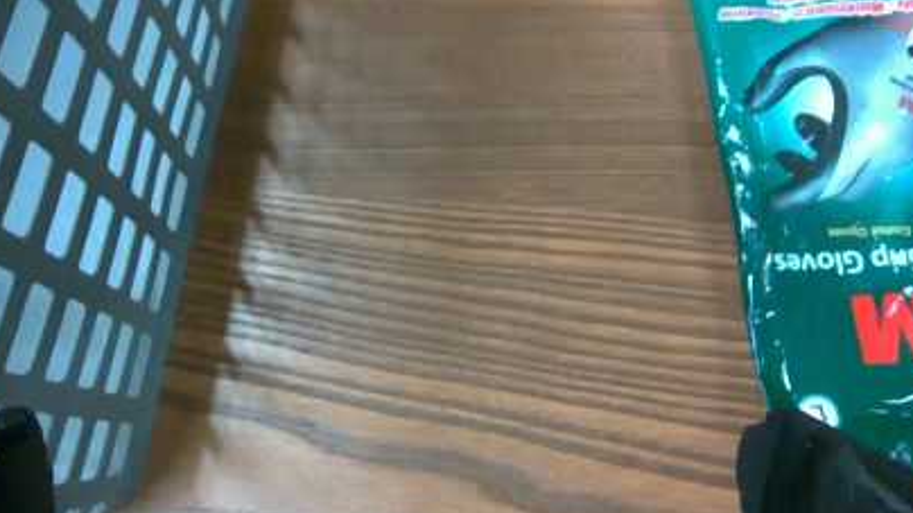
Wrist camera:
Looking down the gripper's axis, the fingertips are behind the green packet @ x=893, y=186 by 22.2 centimeters.
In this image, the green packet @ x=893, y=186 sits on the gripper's right.
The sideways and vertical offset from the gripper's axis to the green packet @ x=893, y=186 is 21.8 centimeters to the right and 7.1 centimeters down.
